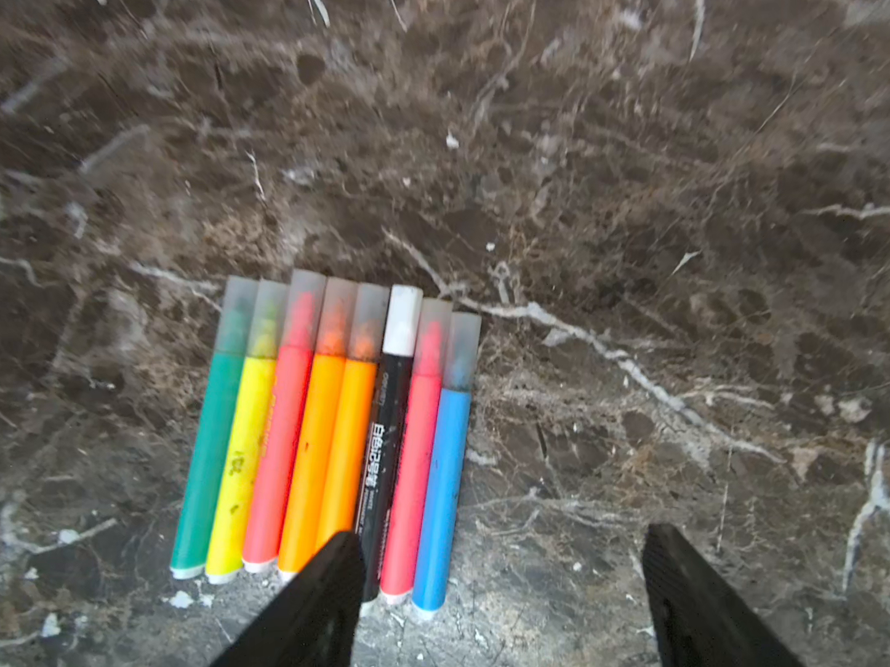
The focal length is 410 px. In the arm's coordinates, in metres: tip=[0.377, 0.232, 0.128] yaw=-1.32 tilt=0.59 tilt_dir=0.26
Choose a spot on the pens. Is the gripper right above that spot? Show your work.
Pens: pixel (324, 432)
Where the gripper would land: (506, 453)
Error right in the picture ≈ -0.088 m
Error up in the picture ≈ 0.010 m
Picture right, in the arm's axes = (cos(yaw), sin(yaw)) = (cos(-1.32), sin(-1.32)) = (0.248, -0.969)
Picture up, in the arm's axes = (-sin(yaw), cos(yaw)) = (0.969, 0.248)
Move = error right × picture right + error up × picture up = -0.088 × (0.248, -0.969) + 0.010 × (0.969, 0.248) = (-0.012, 0.088) m
Target = tip + move = (0.377, 0.232) + (-0.012, 0.088) = (0.365, 0.320) m
Distance to move = √((-0.012)² + 0.088²) = 0.089 m
Lined up (within 0.02 m)? 0.089 ≥ 0.02, so no
